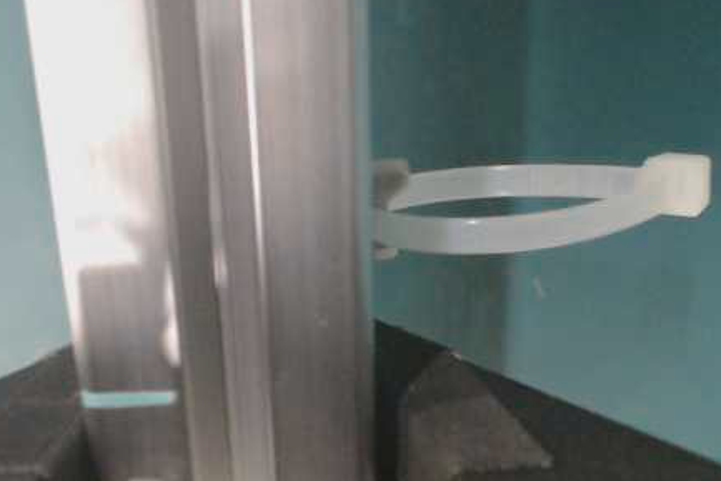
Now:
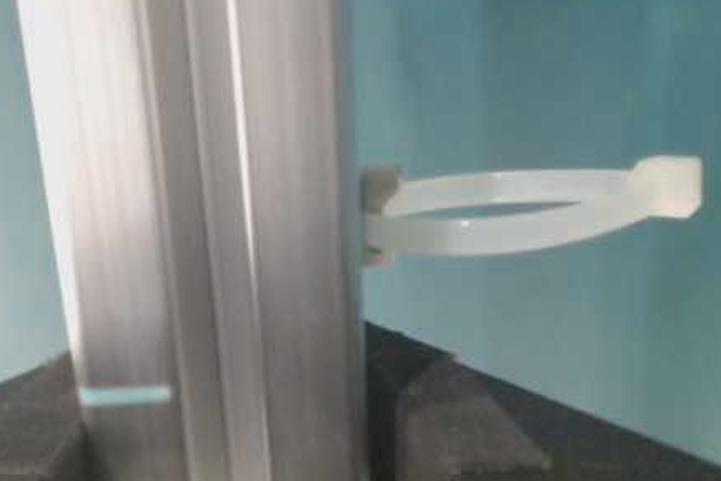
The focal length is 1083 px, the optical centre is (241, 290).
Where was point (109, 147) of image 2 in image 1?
moved
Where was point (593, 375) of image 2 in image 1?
out of view
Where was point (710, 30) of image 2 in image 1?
out of view
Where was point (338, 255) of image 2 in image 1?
moved
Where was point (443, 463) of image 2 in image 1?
on the gripper
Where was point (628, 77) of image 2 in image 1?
out of view
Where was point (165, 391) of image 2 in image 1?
moved
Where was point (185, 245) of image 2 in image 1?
moved
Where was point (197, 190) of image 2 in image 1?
moved
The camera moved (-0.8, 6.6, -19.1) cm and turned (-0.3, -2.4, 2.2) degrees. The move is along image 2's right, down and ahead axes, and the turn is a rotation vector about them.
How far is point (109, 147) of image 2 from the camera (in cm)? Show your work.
Same point in image 1: it moved, so can't triangulate
Depth by eye: about 10.7 cm
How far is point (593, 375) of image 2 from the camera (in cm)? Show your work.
Same point in image 1: out of view, so can't triangulate
Depth by eye: about 43.6 cm
